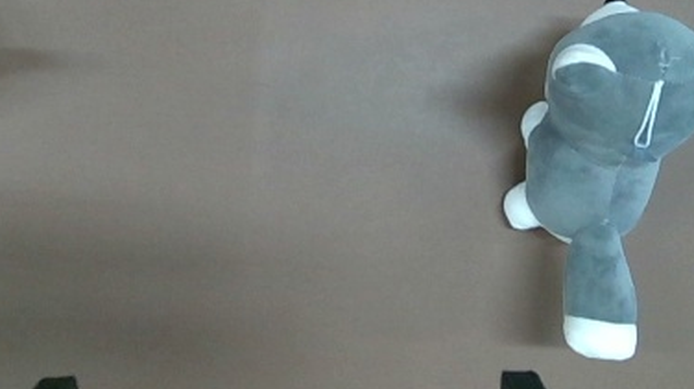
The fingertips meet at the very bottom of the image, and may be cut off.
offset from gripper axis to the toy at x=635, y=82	21.5 centimeters to the right, 5.3 centimeters up
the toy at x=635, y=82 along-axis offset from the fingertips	32.4 centimeters
